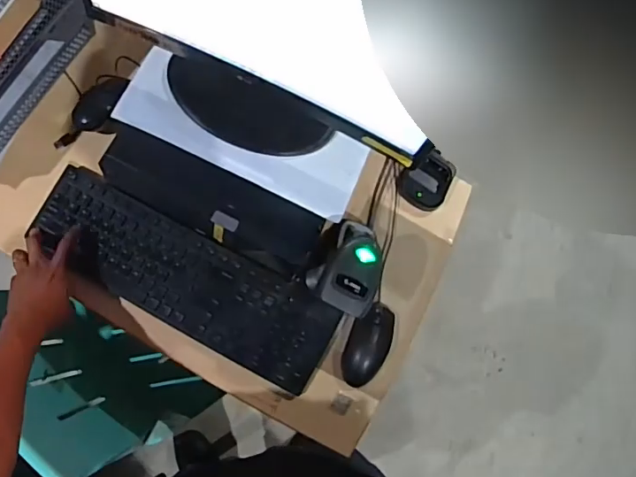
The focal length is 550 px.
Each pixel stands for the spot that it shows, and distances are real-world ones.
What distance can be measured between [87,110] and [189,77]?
0.170 metres

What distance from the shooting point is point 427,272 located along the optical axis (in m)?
0.804

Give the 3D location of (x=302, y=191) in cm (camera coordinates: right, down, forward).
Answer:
(-1.9, -5.9, 69.1)

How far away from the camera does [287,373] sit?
703 mm

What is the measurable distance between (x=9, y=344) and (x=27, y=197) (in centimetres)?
28.4

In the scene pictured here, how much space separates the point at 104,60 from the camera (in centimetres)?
78.1

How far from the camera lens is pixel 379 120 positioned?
621 mm

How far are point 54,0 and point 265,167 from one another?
37.4cm

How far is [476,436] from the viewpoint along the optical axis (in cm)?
149.8

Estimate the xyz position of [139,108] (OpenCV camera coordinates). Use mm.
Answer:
(-230, -171, 674)

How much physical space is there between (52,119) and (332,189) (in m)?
0.428

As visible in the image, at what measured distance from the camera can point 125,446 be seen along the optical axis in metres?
0.752

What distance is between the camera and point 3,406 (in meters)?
0.430

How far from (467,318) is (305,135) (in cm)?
101.8

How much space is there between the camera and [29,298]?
21.88 inches

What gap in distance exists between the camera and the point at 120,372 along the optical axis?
992 millimetres

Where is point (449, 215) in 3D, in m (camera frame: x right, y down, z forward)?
(0.205, -0.033, 0.826)
